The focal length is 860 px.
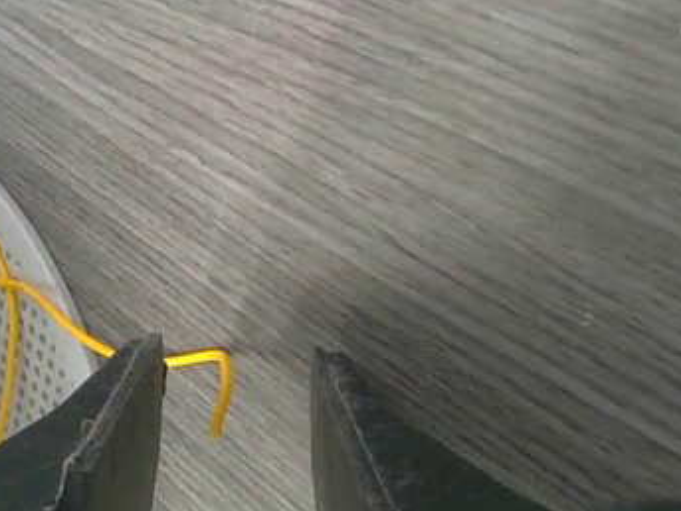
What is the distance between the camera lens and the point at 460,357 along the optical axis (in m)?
0.138

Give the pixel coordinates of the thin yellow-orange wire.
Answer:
(198, 361)

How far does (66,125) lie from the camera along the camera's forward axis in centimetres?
18.9

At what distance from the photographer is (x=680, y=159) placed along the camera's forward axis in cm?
11.6

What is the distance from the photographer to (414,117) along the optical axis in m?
0.138

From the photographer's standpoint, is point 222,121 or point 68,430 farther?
point 222,121

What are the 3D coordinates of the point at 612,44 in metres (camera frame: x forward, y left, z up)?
(0.119, -0.036, 0.028)

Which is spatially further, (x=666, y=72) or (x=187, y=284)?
(x=187, y=284)

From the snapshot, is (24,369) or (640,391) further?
(24,369)

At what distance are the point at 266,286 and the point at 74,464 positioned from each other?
3.01 inches

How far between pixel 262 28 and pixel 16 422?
12.5 cm

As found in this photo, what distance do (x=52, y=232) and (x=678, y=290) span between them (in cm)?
13.9

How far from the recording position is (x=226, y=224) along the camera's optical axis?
0.164 m

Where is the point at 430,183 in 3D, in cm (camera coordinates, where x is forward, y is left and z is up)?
(13.7, -1.4, 1.1)

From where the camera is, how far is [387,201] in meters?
0.143

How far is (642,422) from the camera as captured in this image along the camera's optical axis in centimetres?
12.3

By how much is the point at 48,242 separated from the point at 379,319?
0.308 ft

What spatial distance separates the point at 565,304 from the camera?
0.127m
